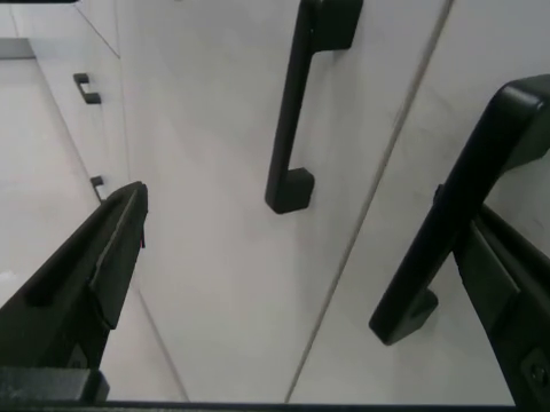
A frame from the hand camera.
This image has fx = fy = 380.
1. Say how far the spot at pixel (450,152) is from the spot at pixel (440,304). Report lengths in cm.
The distance is about 6.3 cm.
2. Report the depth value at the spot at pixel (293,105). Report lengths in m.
It's 0.162 m away.
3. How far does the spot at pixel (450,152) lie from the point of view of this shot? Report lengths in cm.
About 13.5 cm from the camera.
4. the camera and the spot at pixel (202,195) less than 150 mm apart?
no
